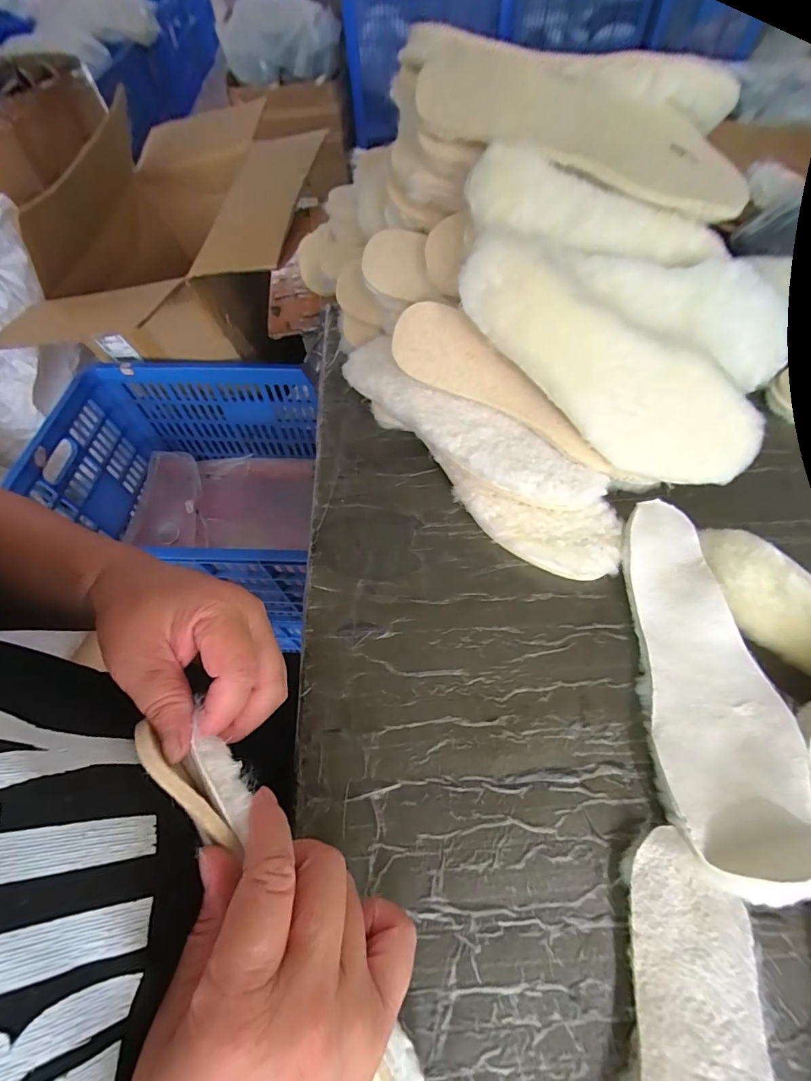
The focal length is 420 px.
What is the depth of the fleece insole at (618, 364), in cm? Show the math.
Opposite edges: (459, 277), (744, 471)
Actual span: about 27.4 cm
Span in the image = sqrt((744 - 459)^2 + (471 - 277)^2) = 345 px
Depth = focal length * actual span / span in the image = 420 * 27.4 / 345 = 33.4 cm
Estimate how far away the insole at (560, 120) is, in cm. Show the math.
Opposite edges: (416, 76), (745, 181)
Actual span: about 27.3 cm
Span in the image = sqrt((745 - 416)^2 + (181 - 76)^2) = 345 px
Depth = focal length * actual span / span in the image = 420 * 27.3 / 345 = 33.2 cm
